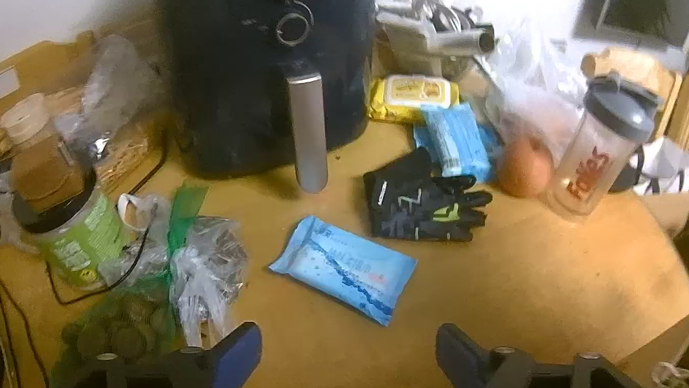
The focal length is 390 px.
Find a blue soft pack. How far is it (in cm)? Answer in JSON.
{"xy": [353, 269], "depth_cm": 35.2}
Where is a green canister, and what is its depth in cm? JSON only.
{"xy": [81, 232], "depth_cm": 28.0}
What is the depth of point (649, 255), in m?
0.407
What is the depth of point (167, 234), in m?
0.342
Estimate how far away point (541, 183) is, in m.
0.422
